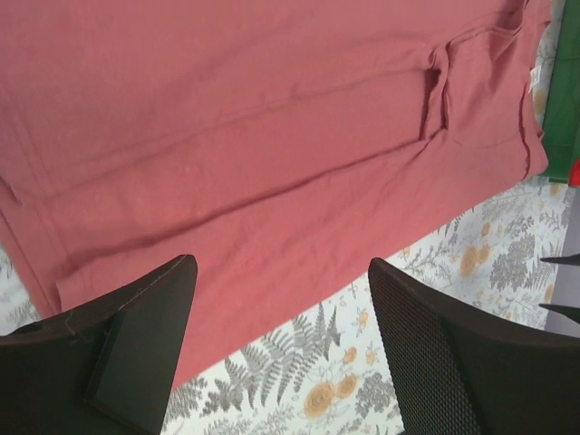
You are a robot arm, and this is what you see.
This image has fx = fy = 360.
> Along the line the hand is pointing, how far ahead of the fingertips does the dusty rose t-shirt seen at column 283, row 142 lie, in centimetres?
Roughly 14.8 cm.
